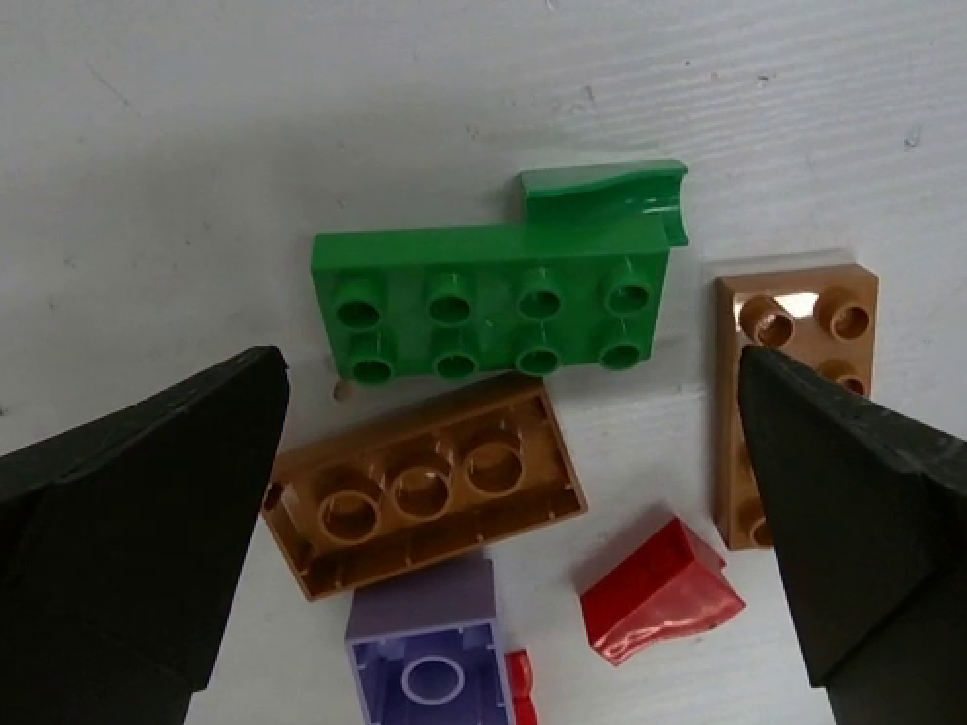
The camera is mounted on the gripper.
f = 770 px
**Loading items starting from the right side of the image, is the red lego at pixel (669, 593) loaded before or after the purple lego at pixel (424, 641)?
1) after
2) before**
2

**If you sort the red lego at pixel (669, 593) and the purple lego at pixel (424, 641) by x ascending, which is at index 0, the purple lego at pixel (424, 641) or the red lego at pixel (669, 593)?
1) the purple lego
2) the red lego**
1

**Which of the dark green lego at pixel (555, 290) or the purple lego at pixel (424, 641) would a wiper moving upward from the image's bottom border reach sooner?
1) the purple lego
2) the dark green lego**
1

